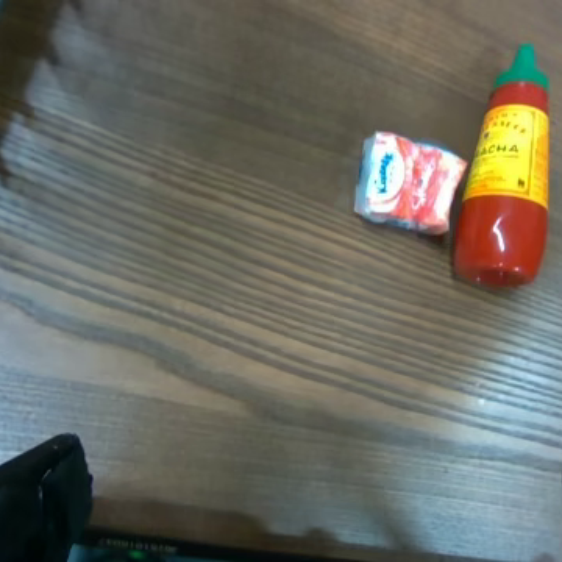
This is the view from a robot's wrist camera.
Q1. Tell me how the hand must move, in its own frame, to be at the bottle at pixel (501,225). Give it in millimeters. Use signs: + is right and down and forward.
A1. 111, 41, 246

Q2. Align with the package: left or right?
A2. right

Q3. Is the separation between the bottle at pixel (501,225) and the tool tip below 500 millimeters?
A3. Yes.

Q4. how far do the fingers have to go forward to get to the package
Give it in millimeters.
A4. 263

